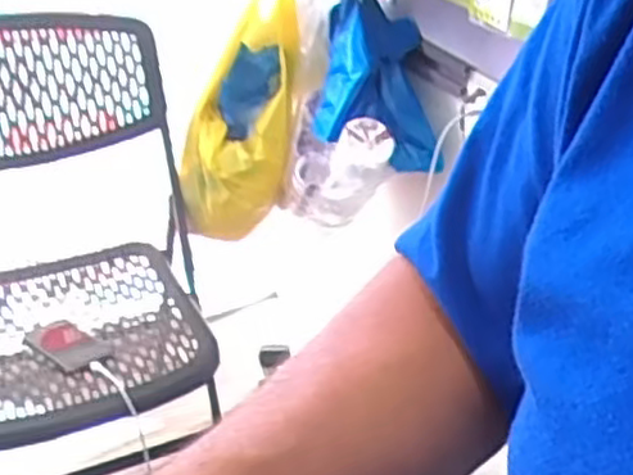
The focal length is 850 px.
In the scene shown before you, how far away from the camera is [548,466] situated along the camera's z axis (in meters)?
0.202

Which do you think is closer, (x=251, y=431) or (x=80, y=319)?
(x=251, y=431)

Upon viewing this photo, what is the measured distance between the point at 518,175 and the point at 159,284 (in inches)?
48.28

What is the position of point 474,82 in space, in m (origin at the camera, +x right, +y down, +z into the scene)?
(0.252, -0.248, 1.329)

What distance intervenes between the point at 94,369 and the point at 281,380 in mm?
1003

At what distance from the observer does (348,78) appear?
4.424 ft

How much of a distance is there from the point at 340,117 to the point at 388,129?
0.297 ft

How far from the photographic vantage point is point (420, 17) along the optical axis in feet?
4.499

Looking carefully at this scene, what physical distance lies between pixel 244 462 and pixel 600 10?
0.570 feet

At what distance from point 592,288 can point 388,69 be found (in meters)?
1.229

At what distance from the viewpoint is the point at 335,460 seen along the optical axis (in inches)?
11.72

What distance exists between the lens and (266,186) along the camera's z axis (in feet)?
4.717

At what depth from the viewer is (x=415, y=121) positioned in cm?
139.1

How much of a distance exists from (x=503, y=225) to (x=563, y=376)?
0.120 metres

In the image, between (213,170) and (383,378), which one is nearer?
(383,378)

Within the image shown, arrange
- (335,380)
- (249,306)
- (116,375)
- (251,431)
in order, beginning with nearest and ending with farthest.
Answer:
1. (251,431)
2. (335,380)
3. (116,375)
4. (249,306)

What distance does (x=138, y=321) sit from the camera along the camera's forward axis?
4.769ft

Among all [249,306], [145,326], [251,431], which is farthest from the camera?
[249,306]

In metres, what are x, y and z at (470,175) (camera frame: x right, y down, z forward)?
(0.064, -0.026, 0.345)

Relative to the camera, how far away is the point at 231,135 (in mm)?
1448

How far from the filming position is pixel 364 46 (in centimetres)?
144.2

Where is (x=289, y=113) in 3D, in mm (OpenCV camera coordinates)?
(-46, -214, 1471)
